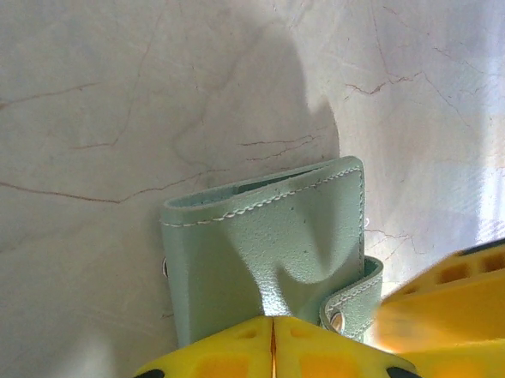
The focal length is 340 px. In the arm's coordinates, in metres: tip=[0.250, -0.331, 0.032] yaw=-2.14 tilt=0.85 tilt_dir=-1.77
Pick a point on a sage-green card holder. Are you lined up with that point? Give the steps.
Sage-green card holder: pixel (271, 244)
Going straight down, the gripper lands at: (238, 317)
Gap right in the image ≈ -0.003 m
Gap up in the image ≈ 0.027 m
Image right, in the arm's axes = (cos(yaw), sin(yaw)) = (cos(-2.14), sin(-2.14)) = (-0.539, -0.842)
Image up, in the arm's axes = (-sin(yaw), cos(yaw)) = (0.842, -0.539)
Move = gap right · image right + gap up · image up = -0.003 · (-0.539, -0.842) + 0.027 · (0.842, -0.539) = (0.024, -0.012) m
Goal = tip + move = (0.250, -0.331) + (0.024, -0.012) = (0.274, -0.343) m
Distance to move = √(0.024² + (-0.012)²) = 0.027 m
Lined up (within 0.02 m)? 0.027 ≥ 0.02, so no
